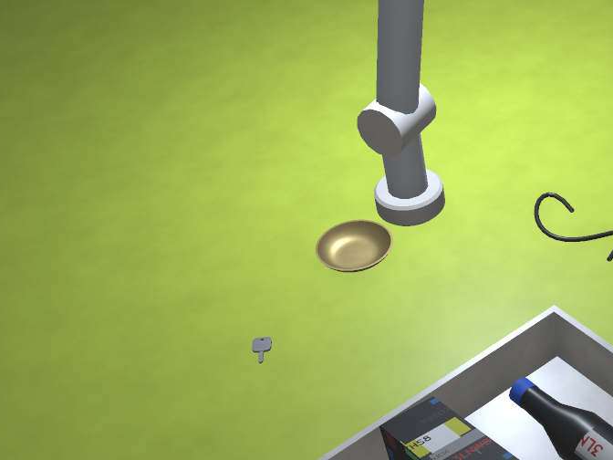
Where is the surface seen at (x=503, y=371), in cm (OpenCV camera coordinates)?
(22.3, 16.1, 140.1)

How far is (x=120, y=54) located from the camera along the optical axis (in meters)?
2.210

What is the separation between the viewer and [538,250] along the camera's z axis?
63.10 inches

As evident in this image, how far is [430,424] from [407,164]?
48.3 centimetres

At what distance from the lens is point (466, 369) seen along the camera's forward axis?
4.462ft

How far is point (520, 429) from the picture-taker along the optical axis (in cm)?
137.3

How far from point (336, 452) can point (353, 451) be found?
22 millimetres

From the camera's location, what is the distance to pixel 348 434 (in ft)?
4.647

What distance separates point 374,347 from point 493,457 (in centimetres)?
36.0

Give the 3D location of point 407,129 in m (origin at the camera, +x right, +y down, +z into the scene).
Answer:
(0.130, -0.130, 1.592)

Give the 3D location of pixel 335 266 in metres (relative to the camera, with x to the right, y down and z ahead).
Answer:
(0.038, 0.048, 1.642)

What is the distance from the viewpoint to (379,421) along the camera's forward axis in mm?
1323

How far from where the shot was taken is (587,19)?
6.625ft

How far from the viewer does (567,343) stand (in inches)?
55.63

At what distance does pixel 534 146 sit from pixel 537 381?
0.466 m

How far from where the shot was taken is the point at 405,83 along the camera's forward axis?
1555mm
